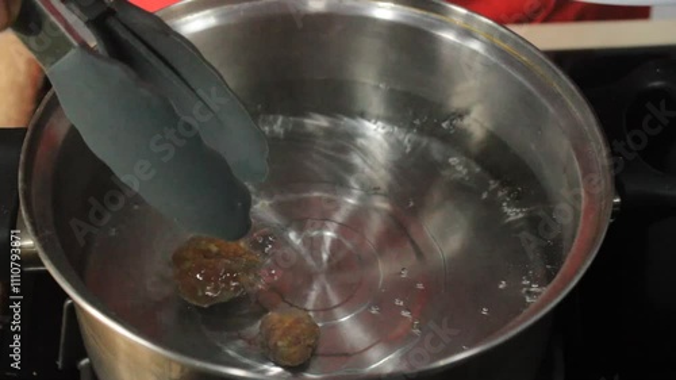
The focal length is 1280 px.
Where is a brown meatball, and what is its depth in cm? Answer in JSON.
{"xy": [214, 271], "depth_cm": 56.0}
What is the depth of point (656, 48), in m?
0.63
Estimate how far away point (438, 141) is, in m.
0.63
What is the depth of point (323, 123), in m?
0.64
